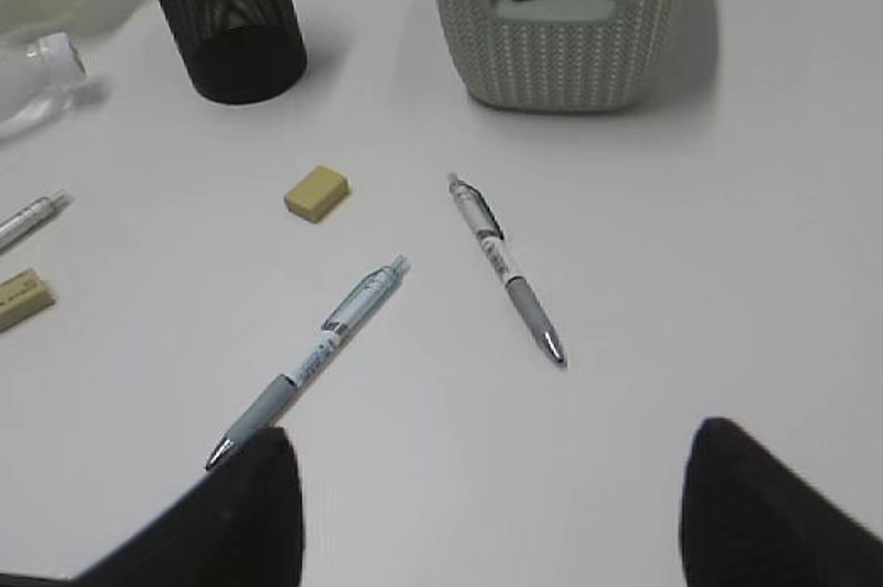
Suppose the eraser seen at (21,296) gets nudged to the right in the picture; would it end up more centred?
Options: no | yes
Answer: yes
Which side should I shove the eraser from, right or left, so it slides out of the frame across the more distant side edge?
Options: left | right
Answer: left
